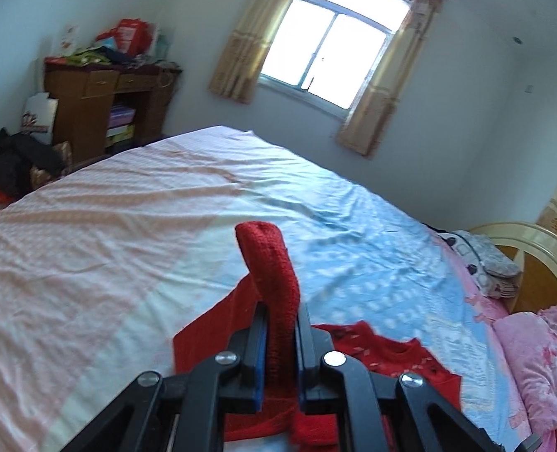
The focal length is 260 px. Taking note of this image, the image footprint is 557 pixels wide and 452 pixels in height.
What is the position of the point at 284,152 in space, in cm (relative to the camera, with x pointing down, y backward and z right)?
(-38.9, -131.2, 2.9)

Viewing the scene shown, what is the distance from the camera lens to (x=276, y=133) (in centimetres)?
210.5

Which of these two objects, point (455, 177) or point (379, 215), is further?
point (455, 177)

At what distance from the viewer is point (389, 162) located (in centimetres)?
202.2

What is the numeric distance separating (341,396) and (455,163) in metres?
2.531

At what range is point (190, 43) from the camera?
1.798 metres

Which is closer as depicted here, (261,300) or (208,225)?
(261,300)

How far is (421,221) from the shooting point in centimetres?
217.2

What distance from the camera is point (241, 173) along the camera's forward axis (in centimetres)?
82.0

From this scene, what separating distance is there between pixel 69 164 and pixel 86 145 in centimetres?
17.5

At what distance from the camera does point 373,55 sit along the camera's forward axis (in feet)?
5.743

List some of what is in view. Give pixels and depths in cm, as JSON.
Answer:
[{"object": "bed sheet", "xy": [101, 232], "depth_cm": 35.3}, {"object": "cluttered wooden desk", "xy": [101, 99], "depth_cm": 119.7}]

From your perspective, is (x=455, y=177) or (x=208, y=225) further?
(x=455, y=177)

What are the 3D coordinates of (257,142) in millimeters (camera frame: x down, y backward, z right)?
(-442, -1292, -108)

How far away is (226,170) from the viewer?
2.558 ft

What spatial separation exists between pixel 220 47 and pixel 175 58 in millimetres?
454

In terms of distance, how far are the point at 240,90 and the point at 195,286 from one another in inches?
77.31

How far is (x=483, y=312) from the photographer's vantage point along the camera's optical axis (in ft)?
2.472
